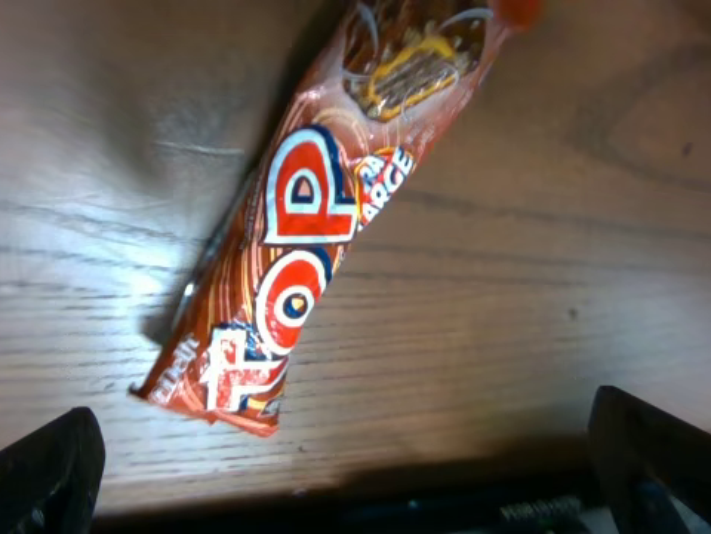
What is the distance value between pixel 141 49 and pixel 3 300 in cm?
8.9

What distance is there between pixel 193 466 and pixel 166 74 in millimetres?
148

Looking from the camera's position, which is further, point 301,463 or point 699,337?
point 699,337

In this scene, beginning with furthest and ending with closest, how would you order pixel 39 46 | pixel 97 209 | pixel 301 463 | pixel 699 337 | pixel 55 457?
1. pixel 699 337
2. pixel 301 463
3. pixel 97 209
4. pixel 39 46
5. pixel 55 457

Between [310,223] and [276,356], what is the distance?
4.3cm

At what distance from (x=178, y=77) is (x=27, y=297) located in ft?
0.275

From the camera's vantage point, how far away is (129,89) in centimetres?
13.1

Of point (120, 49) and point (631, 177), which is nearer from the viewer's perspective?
point (120, 49)

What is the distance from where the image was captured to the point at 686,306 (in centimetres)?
23.0

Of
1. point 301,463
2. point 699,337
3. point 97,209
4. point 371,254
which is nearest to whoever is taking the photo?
point 97,209

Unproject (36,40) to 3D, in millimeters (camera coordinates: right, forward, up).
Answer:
(-83, 120, 59)

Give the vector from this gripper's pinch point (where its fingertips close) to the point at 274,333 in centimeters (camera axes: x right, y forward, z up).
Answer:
(-2.0, 4.8, 1.5)

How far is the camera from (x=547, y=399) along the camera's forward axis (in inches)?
9.13

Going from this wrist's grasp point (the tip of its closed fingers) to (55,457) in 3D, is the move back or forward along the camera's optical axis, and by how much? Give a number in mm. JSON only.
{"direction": "back", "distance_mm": 21}

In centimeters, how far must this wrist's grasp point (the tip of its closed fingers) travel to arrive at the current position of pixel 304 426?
11.0

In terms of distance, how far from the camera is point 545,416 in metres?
0.237

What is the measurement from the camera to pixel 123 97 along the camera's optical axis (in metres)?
0.131

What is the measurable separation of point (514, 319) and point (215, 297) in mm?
127

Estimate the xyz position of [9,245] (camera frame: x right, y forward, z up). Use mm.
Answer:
(-104, 139, 6)

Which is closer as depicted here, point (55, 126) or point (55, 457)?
point (55, 457)

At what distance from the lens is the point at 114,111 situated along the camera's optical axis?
0.132 m

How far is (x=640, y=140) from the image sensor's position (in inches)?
7.25

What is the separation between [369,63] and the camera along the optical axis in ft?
0.421

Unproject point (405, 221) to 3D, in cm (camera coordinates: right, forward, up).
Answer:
(1.7, 17.2, 1.6)

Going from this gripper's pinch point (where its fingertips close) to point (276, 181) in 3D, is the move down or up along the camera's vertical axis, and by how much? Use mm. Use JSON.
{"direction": "up", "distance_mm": 58}

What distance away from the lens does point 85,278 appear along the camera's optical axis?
14.9cm

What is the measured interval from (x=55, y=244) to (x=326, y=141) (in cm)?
8.9
